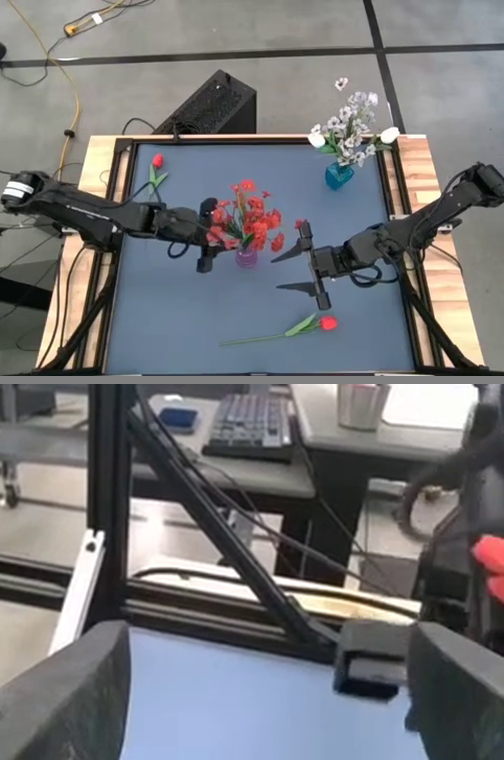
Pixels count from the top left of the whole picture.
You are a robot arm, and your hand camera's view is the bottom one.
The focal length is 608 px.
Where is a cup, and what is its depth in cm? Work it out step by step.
Position in the image: (360, 399)
Opposite edges: (338, 403), (384, 403)
Size in the image = 384 - 338 = 46 px
Physical size ~ 7.3 cm
Depth = focal length * physical size / size in the image = 608 * 7.3 / 46 = 96.5 cm
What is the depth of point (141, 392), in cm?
57.9
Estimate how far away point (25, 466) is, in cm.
347.5
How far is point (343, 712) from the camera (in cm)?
56.2
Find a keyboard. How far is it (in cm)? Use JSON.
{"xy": [254, 422], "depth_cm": 116.8}
